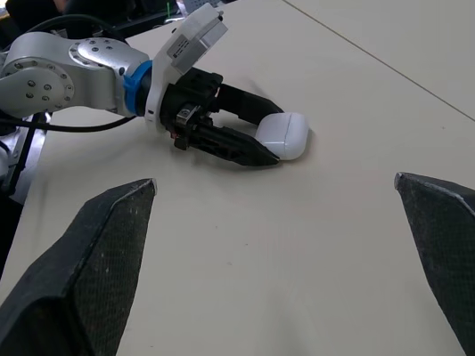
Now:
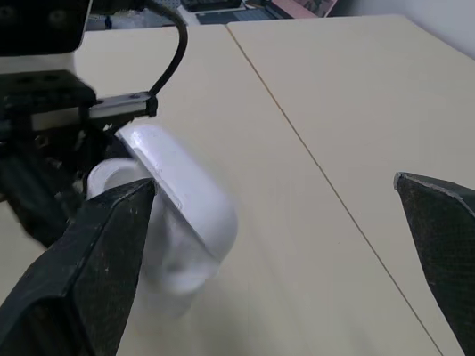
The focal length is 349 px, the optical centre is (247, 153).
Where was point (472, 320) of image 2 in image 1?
on the gripper
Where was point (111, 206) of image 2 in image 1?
on the gripper
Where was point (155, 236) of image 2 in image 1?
moved
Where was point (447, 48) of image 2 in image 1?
out of view
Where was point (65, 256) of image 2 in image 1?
on the gripper
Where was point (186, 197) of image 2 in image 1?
moved
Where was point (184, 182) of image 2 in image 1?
moved
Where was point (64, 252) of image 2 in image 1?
on the gripper
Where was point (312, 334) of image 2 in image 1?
hidden
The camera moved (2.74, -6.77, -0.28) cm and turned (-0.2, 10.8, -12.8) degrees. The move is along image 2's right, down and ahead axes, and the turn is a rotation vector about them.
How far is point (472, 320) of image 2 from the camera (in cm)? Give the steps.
In image 1: it moves with the camera, so can't triangulate
Depth ~ 6.8 cm
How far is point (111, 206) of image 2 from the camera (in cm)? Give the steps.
In image 1: it moves with the camera, so can't triangulate
Depth ~ 7.6 cm
